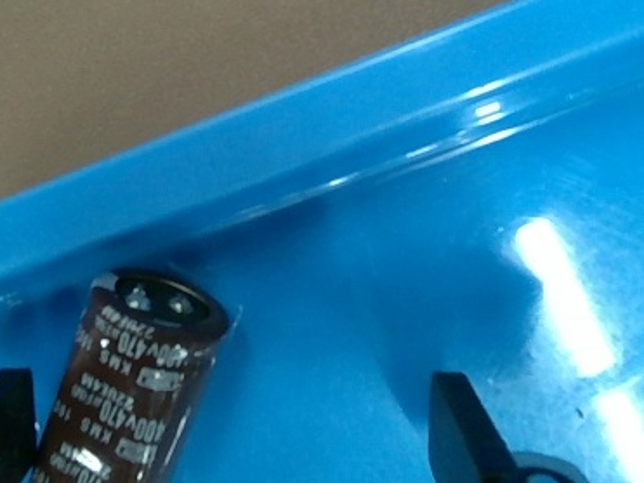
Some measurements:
the electrolytic capacitor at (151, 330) from gripper fingertips: 0.047 m
